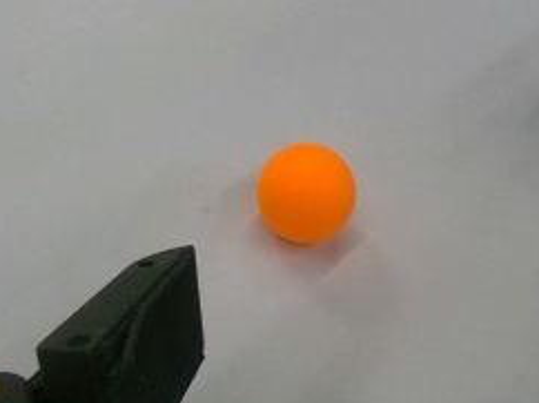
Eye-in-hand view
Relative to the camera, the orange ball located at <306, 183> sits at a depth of 186 mm.
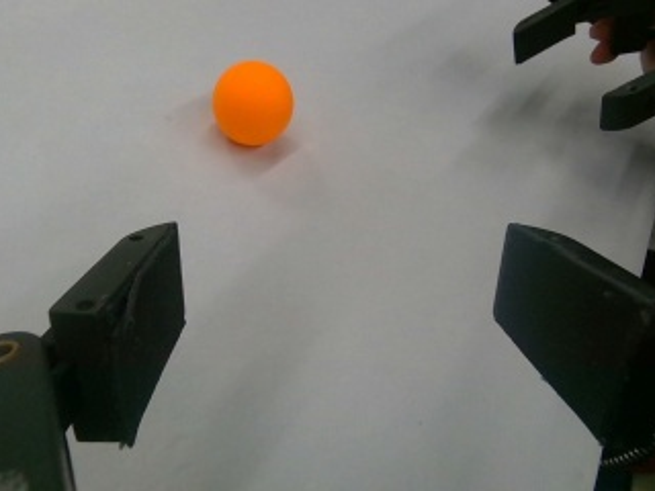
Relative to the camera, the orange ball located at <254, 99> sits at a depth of 208 mm.
